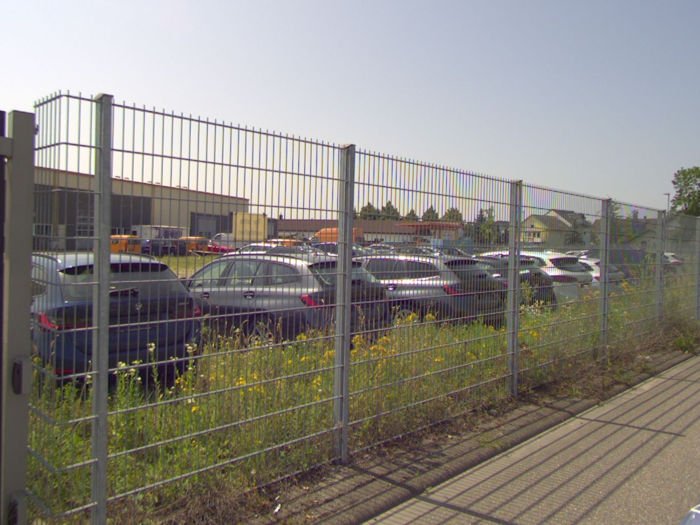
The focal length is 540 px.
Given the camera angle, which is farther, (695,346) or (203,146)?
(695,346)

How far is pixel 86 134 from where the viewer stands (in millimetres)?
2245

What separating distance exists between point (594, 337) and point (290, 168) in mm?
5340

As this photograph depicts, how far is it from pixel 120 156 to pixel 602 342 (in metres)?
6.60

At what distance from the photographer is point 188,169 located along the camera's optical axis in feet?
8.60

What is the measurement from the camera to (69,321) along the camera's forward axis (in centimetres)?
438

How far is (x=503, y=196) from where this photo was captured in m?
5.26

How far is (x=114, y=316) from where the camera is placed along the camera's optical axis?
4.62 m

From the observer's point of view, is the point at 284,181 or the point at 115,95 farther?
the point at 284,181

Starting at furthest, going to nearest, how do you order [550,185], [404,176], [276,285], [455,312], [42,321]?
[455,312], [550,185], [42,321], [404,176], [276,285]

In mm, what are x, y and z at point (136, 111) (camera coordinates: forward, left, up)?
(2448, 1022, 697)

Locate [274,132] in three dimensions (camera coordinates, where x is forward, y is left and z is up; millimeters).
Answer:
(3075, 442, 730)

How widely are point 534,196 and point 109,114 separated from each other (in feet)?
14.7

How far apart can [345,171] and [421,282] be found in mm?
1264

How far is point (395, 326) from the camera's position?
777cm

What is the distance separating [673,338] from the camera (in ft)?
29.6

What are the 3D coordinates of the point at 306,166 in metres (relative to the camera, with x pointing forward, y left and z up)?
(3.16, 0.26, 0.54)

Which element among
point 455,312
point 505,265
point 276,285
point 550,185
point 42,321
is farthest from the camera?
point 455,312

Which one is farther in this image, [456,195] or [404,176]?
[456,195]

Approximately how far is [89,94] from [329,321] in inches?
179

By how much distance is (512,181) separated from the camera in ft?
17.5

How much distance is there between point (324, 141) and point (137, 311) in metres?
2.57

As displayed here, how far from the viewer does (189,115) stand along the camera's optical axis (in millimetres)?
2634
